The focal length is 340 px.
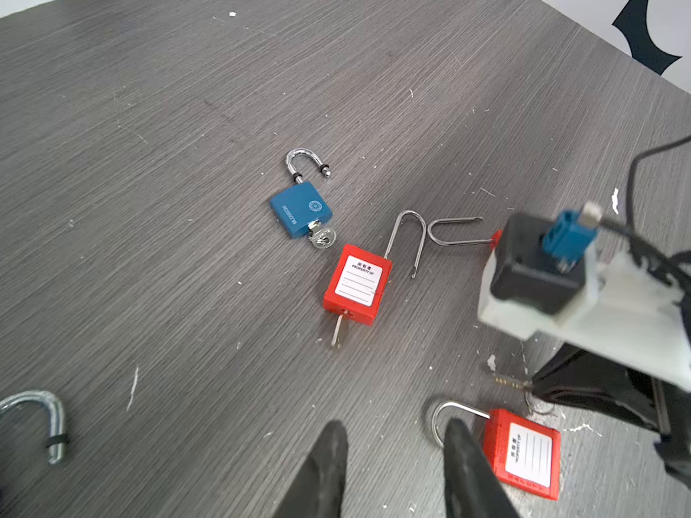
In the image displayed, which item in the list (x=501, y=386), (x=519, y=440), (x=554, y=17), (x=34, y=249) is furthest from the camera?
(x=554, y=17)

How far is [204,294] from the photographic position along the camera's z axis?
26.0 cm

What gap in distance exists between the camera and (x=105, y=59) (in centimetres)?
34.5

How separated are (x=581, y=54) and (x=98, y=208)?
1.946 feet

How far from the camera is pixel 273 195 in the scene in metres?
0.298

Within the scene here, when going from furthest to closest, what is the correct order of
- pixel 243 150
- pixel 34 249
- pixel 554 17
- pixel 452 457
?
pixel 554 17 > pixel 243 150 > pixel 34 249 > pixel 452 457

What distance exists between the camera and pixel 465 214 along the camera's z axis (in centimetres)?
30.6

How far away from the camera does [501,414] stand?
0.718 feet

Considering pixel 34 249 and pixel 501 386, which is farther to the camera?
pixel 34 249

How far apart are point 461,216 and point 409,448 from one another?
7.29 inches

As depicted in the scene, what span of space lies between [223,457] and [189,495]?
0.022 meters

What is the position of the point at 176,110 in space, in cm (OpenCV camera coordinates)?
(-14.9, -12.6, 32.7)

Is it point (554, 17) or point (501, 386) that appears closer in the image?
point (501, 386)

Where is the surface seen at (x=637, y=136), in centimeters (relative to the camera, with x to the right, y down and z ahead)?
(36.8, -14.4, 37.6)

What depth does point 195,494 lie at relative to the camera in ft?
0.697

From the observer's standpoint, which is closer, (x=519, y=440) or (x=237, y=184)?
(x=519, y=440)

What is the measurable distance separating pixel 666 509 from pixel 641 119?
414 millimetres

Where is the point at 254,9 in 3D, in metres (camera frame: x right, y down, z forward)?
(-0.101, -0.269, 0.400)

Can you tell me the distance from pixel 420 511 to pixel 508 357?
0.389ft

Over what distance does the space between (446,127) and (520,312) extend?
0.262 metres

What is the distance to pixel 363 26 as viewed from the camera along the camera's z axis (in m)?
0.409

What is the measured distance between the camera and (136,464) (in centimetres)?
21.8

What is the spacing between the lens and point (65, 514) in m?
0.207
